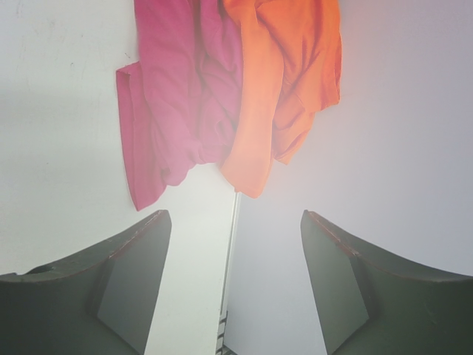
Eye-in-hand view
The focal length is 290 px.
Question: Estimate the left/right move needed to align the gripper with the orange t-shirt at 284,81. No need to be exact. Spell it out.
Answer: six centimetres to the right

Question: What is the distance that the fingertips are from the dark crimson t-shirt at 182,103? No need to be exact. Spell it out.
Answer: twenty centimetres

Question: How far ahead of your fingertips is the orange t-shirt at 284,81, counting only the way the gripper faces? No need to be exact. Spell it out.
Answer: twenty-four centimetres

